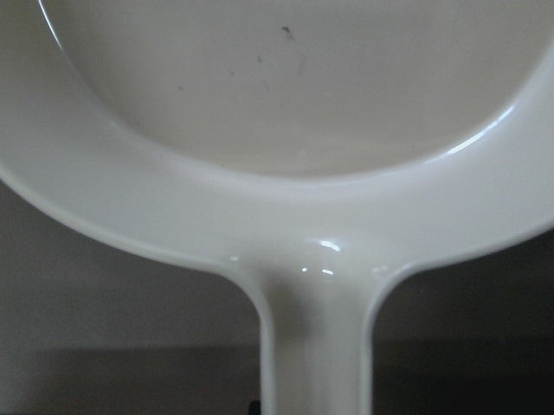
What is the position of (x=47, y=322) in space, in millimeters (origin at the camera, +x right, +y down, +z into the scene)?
(-129, 63, 225)

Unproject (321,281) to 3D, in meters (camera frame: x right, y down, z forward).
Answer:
(0.017, 0.028, 0.155)

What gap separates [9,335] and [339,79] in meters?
0.226

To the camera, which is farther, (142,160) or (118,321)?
(118,321)

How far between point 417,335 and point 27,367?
22.5 centimetres

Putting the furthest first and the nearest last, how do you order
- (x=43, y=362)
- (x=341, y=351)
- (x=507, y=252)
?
(x=43, y=362) > (x=507, y=252) > (x=341, y=351)

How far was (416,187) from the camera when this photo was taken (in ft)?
0.544

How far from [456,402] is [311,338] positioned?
0.137 m

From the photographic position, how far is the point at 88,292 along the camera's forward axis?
0.220 m

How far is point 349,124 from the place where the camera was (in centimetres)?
16.8

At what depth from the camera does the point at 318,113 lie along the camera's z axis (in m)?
0.167

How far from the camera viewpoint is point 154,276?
0.217 metres

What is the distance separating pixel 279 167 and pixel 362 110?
42 mm

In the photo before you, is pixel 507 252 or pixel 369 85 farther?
pixel 507 252

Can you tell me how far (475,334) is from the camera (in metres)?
0.223

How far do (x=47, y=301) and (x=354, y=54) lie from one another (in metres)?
0.203

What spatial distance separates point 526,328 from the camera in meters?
0.223

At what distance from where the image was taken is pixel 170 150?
16.7 cm

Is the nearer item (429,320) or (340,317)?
(340,317)

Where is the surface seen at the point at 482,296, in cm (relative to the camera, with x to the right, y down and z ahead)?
(11.1, 4.7, 21.8)

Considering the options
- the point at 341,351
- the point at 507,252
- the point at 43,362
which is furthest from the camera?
the point at 43,362

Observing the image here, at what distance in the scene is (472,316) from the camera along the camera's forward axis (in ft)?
0.726

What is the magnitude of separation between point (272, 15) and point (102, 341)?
0.193m
